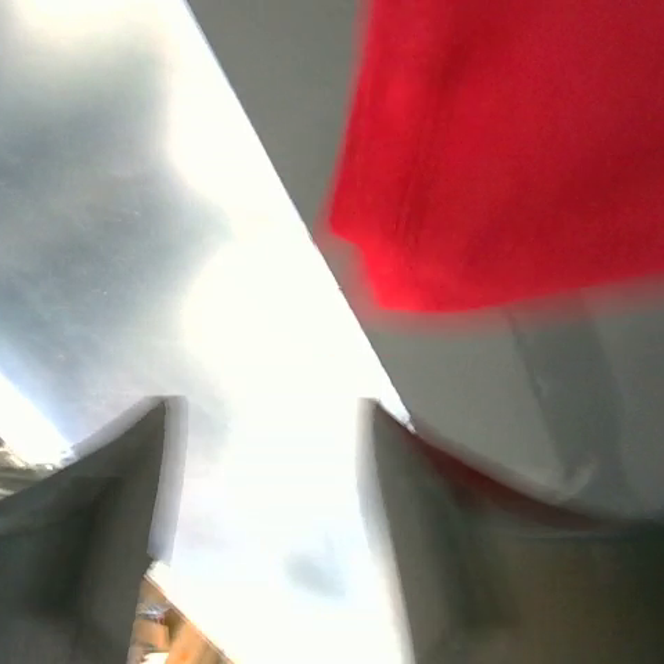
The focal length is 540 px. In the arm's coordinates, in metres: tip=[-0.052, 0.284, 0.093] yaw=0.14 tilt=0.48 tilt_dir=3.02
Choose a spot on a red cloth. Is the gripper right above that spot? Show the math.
Red cloth: at (527, 148)
Where the gripper would land: (364, 257)
Offset right in the image ≈ 0.043 m
Offset up in the image ≈ 0.049 m
Image right, in the arm's axes = (cos(yaw), sin(yaw)) = (cos(0.14), sin(0.14)) = (0.990, 0.140)
Image up, in the arm's axes = (-sin(yaw), cos(yaw)) = (-0.140, 0.990)
Move = offset right * image right + offset up * image up = 0.043 * (0.990, 0.140) + 0.049 * (-0.140, 0.990) = (0.036, 0.055) m
Goal = tip + move = (-0.052, 0.284) + (0.036, 0.055) = (-0.016, 0.339) m
Distance to move = sqrt(0.036^2 + 0.055^2) = 0.066 m
Lined up (within 0.02 m)? 0.066 >= 0.02, so no
